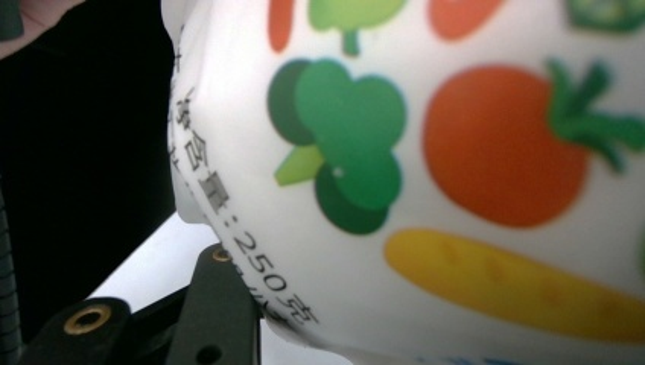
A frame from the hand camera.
Judging by depth only, is the spot at pixel (189, 250) nearer to the viewer than the spot at pixel (265, 347)? (yes/no) -> no
In this picture, how far from the camera is the spot at pixel (177, 262)? A rough figure will do. -> around 12 in
How far into the scene is the spot at pixel (158, 250), counting from the camera? A rough figure will do. -> around 13 in
How much distance lies between the spot at pixel (177, 262) and the spot at pixel (157, 274), point to point? A rough figure will do. -> around 1 in
From where this photo was taken, how far away is the spot at pixel (163, 269)? A rough figure will do. -> around 12 in
What's the z-distance of the spot at pixel (157, 274) from the camera? A rough figure will do. -> around 12 in
What's the length of the vector from the spot at pixel (158, 250) to the spot at pixel (265, 347)? A rough figure will do. -> around 8 in
